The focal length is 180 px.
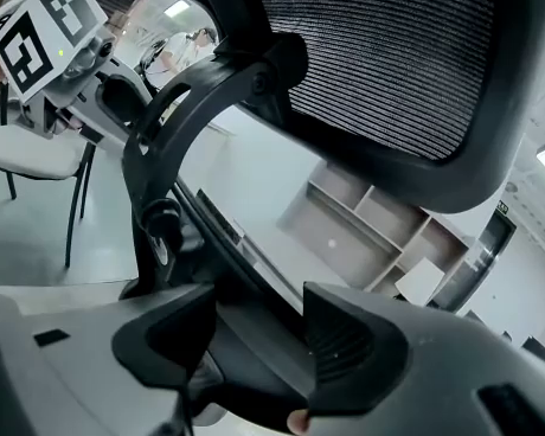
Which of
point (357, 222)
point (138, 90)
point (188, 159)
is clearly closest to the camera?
point (138, 90)

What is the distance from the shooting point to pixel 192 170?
49.78 inches

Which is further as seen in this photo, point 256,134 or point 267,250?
point 256,134

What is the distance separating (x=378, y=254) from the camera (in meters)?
0.881

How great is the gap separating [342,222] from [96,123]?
106.1 centimetres

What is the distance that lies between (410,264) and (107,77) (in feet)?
3.701

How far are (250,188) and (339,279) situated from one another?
2.646 ft

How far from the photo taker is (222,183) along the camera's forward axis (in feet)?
4.560

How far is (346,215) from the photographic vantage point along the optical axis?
97.8 centimetres

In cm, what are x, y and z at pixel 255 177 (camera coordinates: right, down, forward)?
(-11.7, -28.3, 121.1)

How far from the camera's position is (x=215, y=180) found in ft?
4.711

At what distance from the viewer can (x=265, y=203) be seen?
116.2cm

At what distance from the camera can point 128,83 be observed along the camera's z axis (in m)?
0.132

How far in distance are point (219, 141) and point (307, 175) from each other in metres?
0.725

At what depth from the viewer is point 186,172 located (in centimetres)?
125.0

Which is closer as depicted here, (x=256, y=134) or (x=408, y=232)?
(x=408, y=232)

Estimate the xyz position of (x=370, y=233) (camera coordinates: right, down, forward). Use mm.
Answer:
(520, 92, 908)

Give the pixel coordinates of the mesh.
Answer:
(370, 26)
